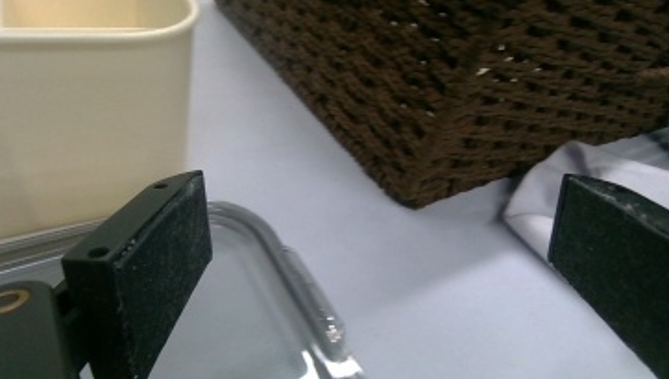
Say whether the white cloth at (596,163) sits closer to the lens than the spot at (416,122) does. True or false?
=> false
